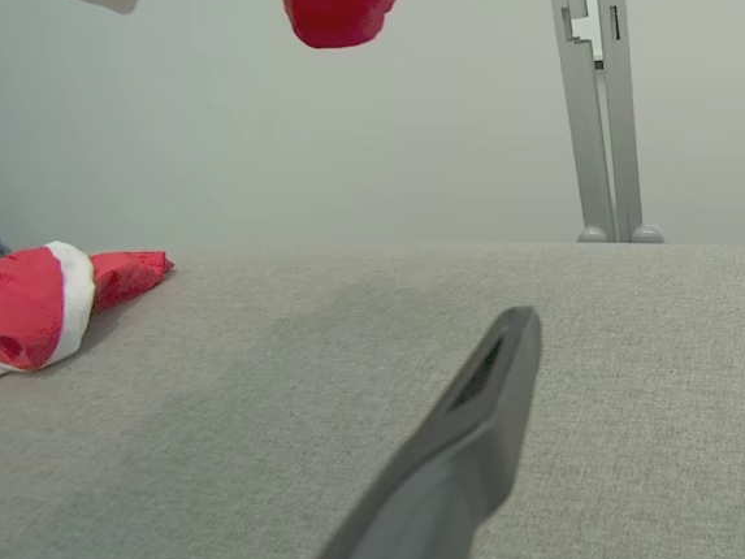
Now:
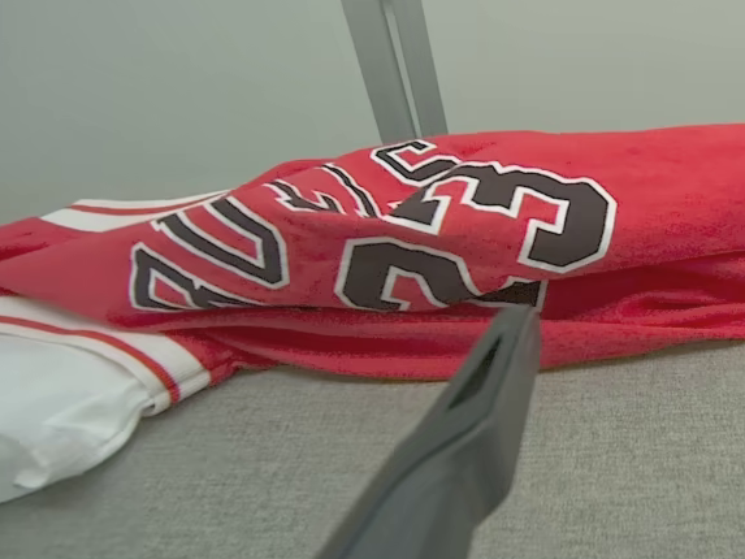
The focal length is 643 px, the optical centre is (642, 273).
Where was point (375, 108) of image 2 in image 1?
[580, 180]
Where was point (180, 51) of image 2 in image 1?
[425, 128]
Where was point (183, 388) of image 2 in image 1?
hidden
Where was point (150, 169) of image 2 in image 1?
[386, 224]
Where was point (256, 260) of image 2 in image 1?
moved
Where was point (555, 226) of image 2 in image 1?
out of view
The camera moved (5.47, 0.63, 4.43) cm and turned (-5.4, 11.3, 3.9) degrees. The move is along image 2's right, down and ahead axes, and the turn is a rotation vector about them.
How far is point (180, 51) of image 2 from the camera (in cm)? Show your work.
In image 1: (425, 128)
Lens distortion: too large to triangulate
Depth ~ 65.8 cm
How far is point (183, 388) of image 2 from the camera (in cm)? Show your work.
In image 1: hidden, so can't triangulate
Depth ~ 23.5 cm
